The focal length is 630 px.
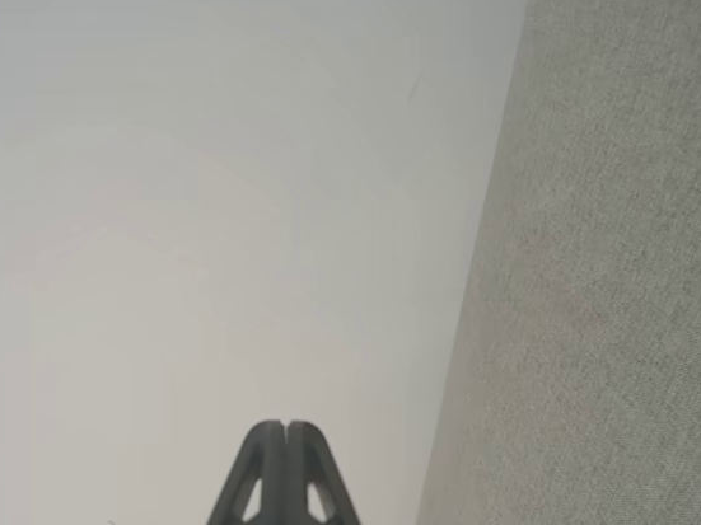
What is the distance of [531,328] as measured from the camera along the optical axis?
305 mm

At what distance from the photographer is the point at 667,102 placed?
0.699 ft

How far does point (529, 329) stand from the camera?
305mm

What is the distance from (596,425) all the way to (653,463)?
0.034 metres

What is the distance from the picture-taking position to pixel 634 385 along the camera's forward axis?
0.218 meters

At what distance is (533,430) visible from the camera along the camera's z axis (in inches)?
11.55

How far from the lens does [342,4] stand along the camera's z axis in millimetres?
478

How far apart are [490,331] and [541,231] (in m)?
0.076

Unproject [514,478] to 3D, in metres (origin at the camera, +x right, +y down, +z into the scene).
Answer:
(0.080, 0.107, 0.310)

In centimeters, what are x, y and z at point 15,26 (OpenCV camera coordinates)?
(-23.9, -17.0, 43.9)

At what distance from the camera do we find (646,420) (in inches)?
8.26

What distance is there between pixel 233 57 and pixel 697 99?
0.349 metres

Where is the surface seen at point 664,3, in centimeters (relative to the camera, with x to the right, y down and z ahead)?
(9.9, -8.2, 21.9)

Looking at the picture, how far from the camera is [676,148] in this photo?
0.207 meters

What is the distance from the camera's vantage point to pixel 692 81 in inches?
7.96
